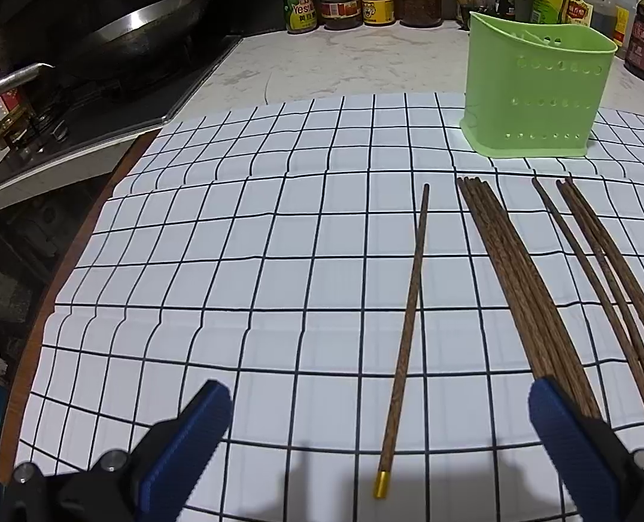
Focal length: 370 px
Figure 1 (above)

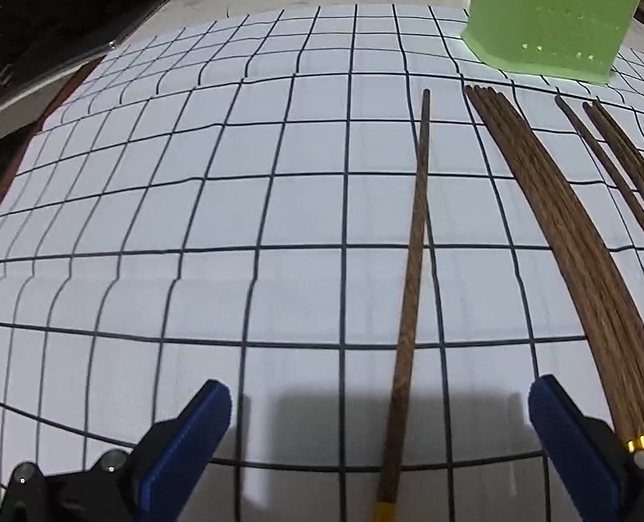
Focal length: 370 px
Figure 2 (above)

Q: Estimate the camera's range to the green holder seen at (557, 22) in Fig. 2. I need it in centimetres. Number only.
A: 19.8
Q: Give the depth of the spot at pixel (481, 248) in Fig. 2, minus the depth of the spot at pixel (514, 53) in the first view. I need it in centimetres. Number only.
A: -8.4
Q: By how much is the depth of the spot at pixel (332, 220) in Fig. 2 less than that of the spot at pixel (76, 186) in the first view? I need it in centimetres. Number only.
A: 47.1
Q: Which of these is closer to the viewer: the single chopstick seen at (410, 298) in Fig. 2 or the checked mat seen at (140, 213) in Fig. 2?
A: single chopstick
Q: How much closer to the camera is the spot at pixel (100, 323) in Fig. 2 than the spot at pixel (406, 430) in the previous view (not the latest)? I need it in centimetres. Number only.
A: 3.3
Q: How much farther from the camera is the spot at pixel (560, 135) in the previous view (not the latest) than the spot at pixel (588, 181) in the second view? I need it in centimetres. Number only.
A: 12.9
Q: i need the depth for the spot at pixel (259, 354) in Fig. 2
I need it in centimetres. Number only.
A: 14.4
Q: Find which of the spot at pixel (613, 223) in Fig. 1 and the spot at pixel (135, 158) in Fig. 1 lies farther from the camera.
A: spot at pixel (135, 158) in Fig. 1
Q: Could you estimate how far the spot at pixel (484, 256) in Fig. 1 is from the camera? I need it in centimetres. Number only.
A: 25.7
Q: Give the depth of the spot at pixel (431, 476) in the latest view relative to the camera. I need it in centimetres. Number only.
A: 11.3
